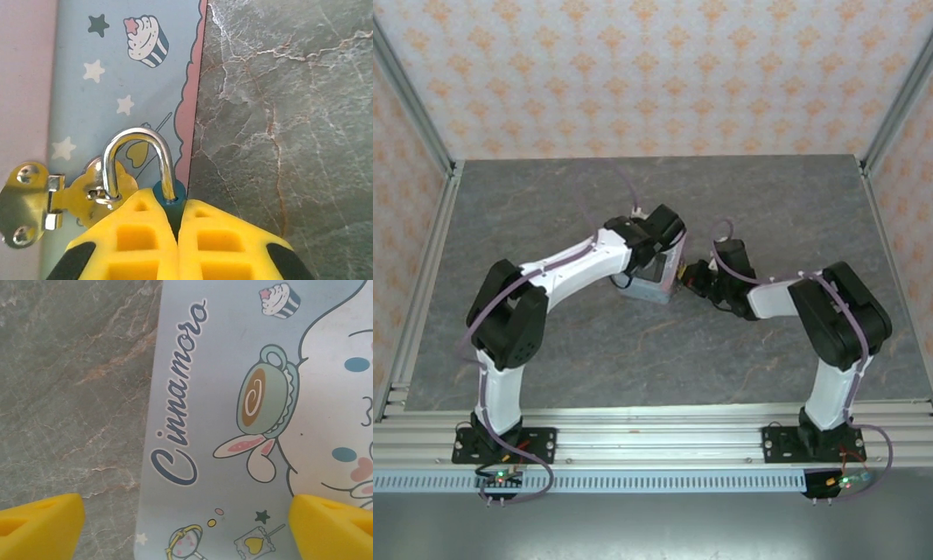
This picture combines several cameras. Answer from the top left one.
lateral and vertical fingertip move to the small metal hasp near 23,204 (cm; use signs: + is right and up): (-4.3, +1.8)
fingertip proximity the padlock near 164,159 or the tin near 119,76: padlock
